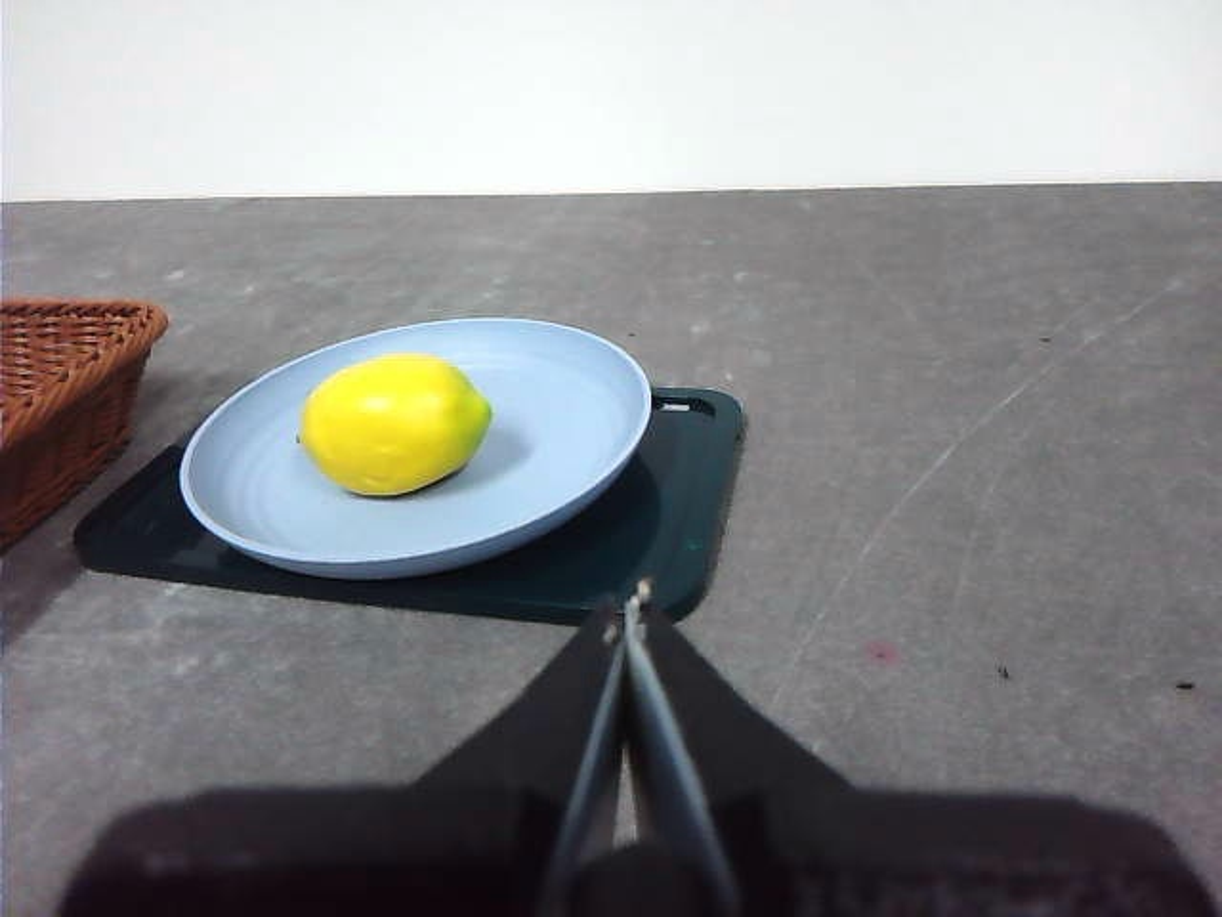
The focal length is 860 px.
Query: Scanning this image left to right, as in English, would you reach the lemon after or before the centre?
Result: before
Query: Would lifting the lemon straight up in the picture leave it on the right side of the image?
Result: no
